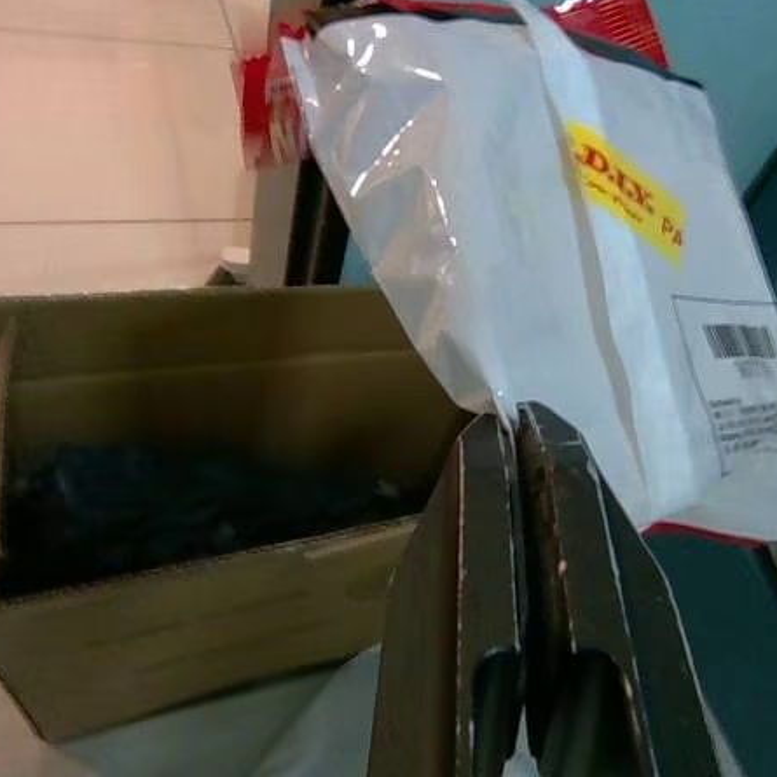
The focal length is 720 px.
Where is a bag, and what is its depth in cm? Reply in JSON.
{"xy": [531, 184], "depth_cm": 13.3}
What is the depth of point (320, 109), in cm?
12.3
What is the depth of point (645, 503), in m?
0.13
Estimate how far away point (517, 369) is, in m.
0.12
